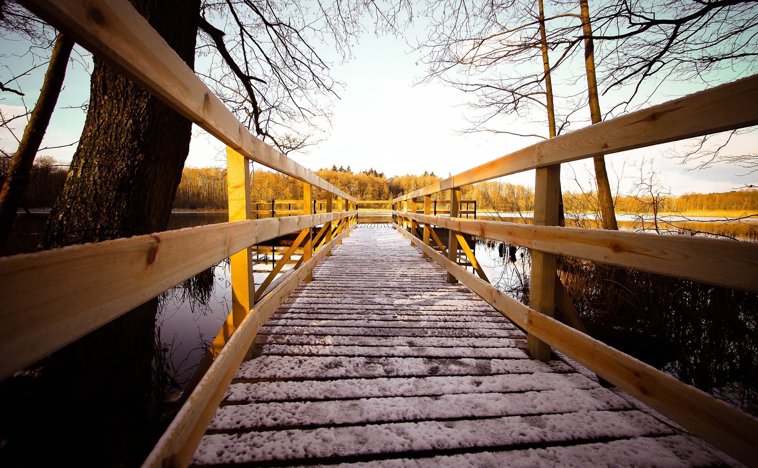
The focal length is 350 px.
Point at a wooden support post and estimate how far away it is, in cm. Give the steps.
Pixel: (246, 253)
Edges: (230, 336), (235, 150)
Size in pixels = sqrt((235 - 230)^2 + (336 - 150)^2) = 186 px
True size: about 87.2 cm
Depth = focal length * true size / size in pixels = 350 * 87.2 / 186 = 164.1 cm
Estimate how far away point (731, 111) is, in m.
1.042
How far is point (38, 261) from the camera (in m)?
0.707
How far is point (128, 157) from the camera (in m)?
1.835
